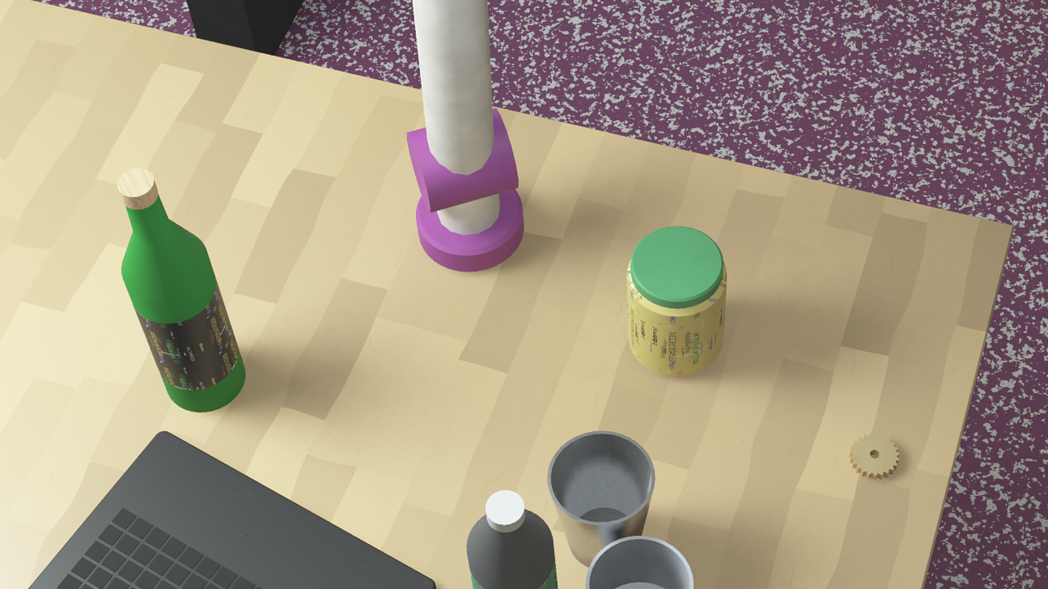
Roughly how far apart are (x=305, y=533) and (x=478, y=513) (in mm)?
154

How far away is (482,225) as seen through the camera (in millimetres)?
1870

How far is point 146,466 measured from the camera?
69.92 inches

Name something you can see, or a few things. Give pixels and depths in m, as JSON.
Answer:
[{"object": "jar", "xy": [676, 301], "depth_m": 1.711}]

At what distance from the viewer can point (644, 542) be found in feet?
5.35

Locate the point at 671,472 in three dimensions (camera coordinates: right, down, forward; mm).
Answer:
(133, 160, 1756)

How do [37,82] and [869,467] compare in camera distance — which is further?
[37,82]

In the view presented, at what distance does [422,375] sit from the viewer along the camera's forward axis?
1.83 metres

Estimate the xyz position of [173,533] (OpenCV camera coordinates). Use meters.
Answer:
(-0.312, 0.213, 1.735)

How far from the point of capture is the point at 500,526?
1500 mm

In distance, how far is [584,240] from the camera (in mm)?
1908

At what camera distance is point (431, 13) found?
1567 mm

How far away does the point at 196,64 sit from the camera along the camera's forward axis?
6.779ft

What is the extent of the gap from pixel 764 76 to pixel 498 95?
0.39m

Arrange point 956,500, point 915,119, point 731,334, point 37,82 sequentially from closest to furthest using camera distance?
point 731,334 → point 37,82 → point 956,500 → point 915,119

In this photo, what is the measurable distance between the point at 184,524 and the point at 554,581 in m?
0.36

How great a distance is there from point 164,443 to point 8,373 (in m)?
0.18

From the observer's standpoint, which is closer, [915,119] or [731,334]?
[731,334]
